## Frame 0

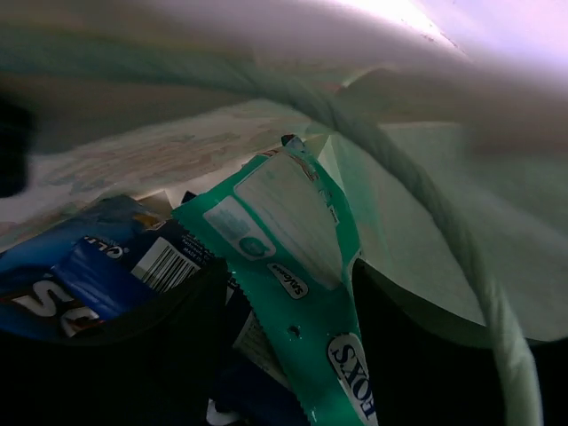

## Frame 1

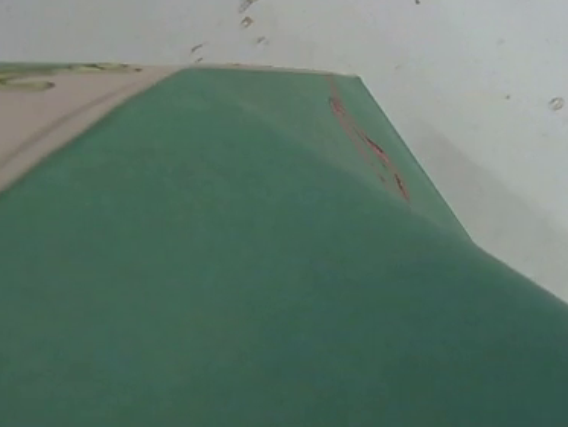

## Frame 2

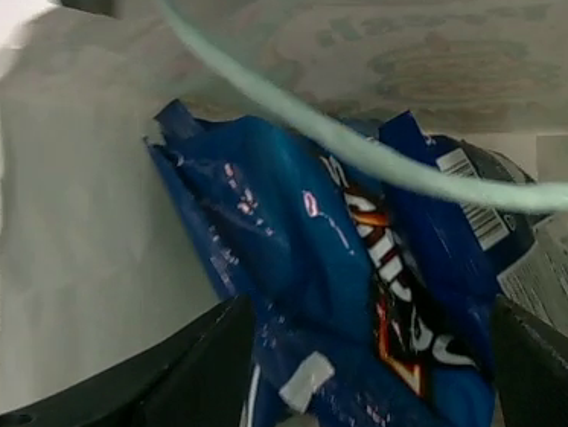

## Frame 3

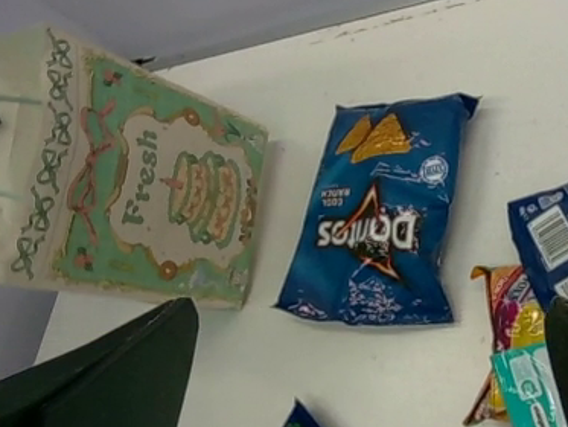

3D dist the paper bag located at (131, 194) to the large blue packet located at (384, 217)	22.2 cm
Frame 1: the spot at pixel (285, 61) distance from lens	33.9 cm
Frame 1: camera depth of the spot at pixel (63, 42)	36.8 cm
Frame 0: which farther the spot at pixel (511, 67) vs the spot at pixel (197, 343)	the spot at pixel (511, 67)
